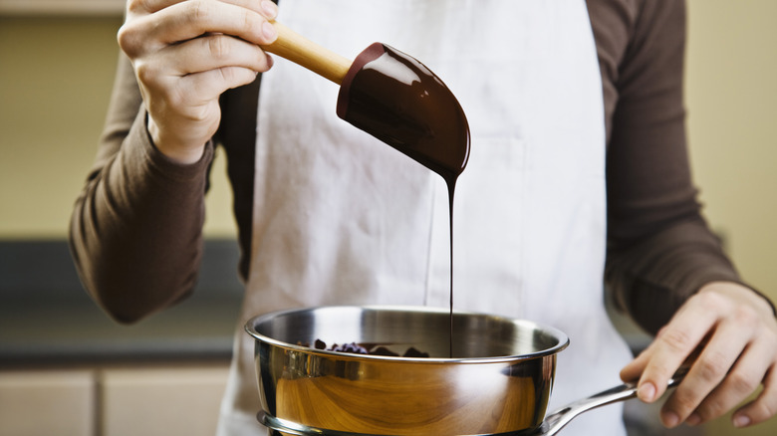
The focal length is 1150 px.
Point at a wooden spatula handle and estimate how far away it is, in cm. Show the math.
Pixel: (308, 54)
Opposite edges: (272, 23), (345, 73)
Apparent size = √((345 − 272)² + (73 − 23)²) = 88 px
Real size ≈ 5.8 cm
Depth = focal length × real size / apparent size = 1150 × 5.8 / 88 = 75.8 cm
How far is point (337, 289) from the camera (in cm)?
97.1
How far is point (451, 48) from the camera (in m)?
0.972
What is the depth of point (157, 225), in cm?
89.8
